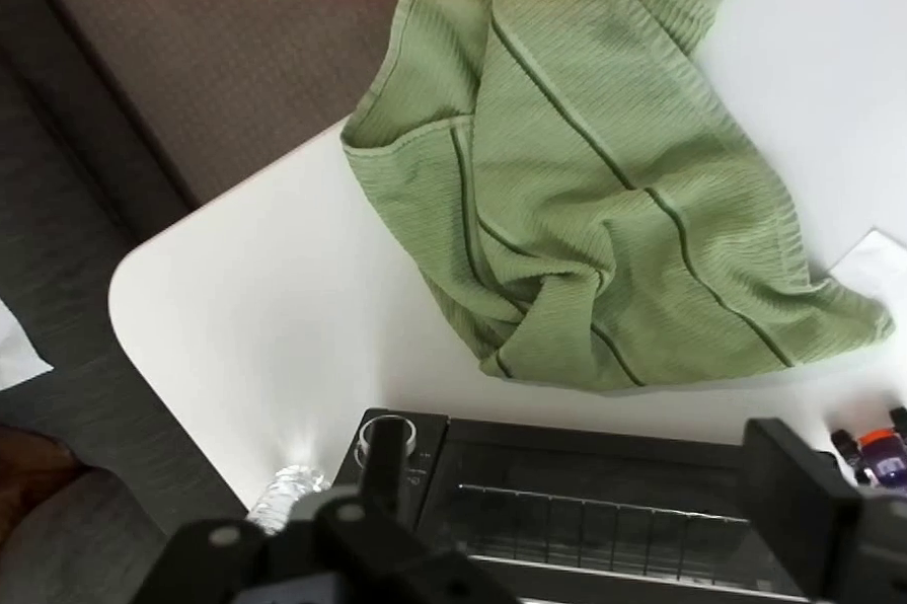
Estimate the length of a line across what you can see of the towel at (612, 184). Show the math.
Real size ≈ 22.3 cm
Opposite edges: (430, 287), (731, 119)
Apparent size = √((731 - 430)² + (287 - 119)²) = 345 px
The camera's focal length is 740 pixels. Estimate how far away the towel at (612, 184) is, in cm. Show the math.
Depth = focal length · real size / apparent size = 740 · 22.3 / 345 = 47.8 cm
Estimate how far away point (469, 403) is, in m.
0.618
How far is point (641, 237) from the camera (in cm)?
49.3
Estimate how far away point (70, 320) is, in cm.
115.0
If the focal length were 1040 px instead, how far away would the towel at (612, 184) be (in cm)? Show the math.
Depth = focal length · real size / apparent size = 1040 · 22.3 / 345 = 67.2 cm
